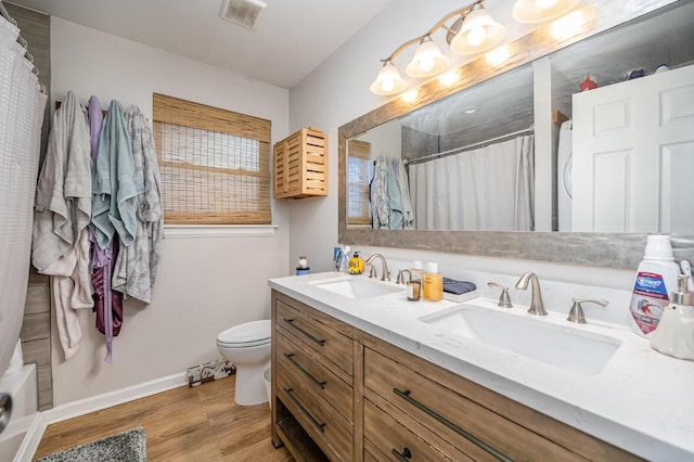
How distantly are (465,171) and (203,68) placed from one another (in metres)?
2.17

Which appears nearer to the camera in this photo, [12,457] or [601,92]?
[601,92]

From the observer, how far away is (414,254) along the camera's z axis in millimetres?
1493

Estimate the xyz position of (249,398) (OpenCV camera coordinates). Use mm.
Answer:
(-651, 1124, 1922)

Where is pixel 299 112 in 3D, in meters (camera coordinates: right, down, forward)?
(-0.41, -1.04, 2.51)

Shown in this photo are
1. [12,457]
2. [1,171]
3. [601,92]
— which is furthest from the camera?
[12,457]

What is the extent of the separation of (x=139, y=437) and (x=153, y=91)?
2.23 meters

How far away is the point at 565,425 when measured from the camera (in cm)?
48

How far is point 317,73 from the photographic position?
2.28 meters

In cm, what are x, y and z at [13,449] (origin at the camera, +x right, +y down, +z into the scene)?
(-161, 106, 138)

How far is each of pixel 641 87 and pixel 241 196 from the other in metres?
2.37

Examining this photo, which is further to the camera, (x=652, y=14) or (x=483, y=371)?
(x=652, y=14)

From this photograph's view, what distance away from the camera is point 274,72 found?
235 centimetres

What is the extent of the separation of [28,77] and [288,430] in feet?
6.88

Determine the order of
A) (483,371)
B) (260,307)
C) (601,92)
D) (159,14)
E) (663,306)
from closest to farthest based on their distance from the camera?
(483,371) → (663,306) → (601,92) → (159,14) → (260,307)

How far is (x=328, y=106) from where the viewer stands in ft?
7.00

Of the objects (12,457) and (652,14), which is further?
(12,457)

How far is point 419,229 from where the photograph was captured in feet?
4.78

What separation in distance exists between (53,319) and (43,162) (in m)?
0.95

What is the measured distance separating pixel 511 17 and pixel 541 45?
20 centimetres

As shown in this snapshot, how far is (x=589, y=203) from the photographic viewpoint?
35.5 inches

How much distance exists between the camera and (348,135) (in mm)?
1898

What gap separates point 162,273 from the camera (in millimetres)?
2105
